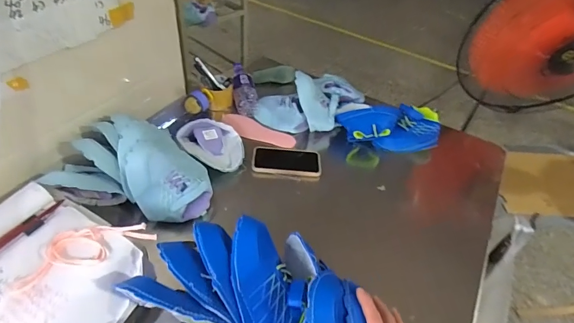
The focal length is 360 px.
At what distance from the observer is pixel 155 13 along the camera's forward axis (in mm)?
827

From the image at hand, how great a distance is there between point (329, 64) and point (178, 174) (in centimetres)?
225.0

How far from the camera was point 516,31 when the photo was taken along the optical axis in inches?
36.73

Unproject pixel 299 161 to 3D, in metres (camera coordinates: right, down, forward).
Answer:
(0.031, -0.001, 0.892)

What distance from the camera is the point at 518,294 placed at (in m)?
1.533

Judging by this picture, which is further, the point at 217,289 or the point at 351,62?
the point at 351,62

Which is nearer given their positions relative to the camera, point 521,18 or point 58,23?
point 58,23

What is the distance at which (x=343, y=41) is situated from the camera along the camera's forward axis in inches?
103.53

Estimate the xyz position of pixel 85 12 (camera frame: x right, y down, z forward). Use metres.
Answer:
(-0.346, -0.256, 0.627)

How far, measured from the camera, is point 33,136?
25.50 inches

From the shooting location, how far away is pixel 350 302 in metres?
0.481

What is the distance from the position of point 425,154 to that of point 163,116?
713mm

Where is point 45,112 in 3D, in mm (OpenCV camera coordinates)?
(-458, -93, 689)

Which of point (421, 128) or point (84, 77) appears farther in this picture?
point (421, 128)

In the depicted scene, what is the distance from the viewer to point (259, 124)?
0.963 m

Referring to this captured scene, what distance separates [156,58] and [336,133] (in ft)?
1.610

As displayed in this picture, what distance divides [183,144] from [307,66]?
2157 mm

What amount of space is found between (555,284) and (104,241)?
1.805 meters

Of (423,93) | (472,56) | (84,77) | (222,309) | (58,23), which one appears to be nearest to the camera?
(222,309)

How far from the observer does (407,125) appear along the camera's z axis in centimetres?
96.4

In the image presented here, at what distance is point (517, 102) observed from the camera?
0.991 meters

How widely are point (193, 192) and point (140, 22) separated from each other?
40.8cm

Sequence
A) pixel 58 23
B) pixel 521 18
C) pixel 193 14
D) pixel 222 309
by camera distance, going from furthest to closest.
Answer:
pixel 193 14
pixel 521 18
pixel 58 23
pixel 222 309
